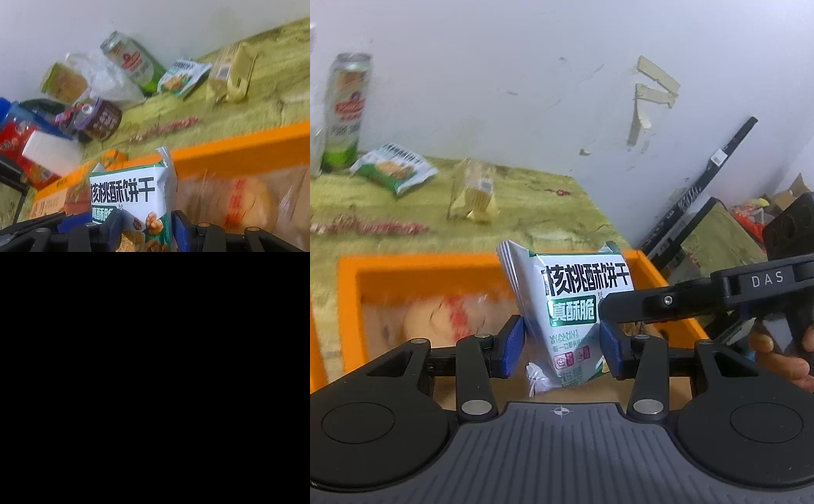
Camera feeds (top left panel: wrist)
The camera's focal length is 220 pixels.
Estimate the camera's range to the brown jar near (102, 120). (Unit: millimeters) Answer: Roughly 530 millimeters.
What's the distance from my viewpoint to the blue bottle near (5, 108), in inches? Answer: About 23.2 inches from the camera.
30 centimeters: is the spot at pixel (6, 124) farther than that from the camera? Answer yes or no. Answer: yes
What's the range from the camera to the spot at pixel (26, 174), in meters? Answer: That's 0.689 meters.
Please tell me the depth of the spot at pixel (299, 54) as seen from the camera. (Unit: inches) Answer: Its depth is about 11.8 inches.
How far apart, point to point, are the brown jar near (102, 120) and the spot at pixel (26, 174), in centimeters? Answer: Approximately 40.2 centimeters.
